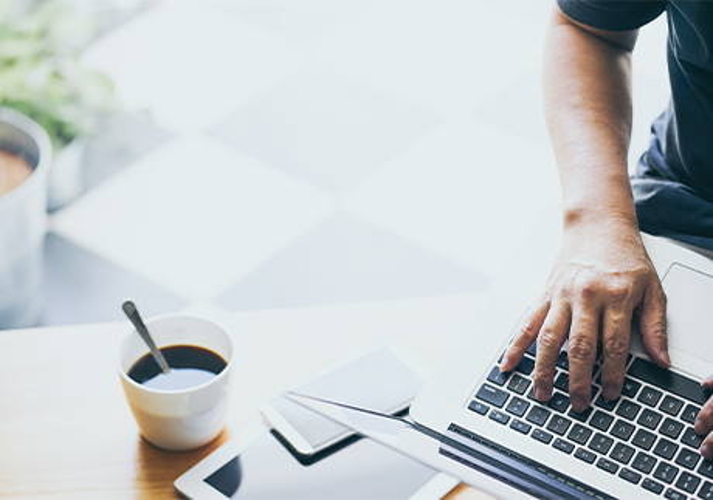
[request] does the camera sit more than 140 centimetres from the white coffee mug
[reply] nope
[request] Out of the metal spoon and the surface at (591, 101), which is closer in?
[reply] the metal spoon
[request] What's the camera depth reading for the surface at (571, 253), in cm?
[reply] ~91.5 centimetres
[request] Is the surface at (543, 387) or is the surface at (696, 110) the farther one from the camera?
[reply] the surface at (696, 110)
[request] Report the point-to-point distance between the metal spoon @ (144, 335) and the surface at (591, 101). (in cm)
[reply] ~46.7 centimetres
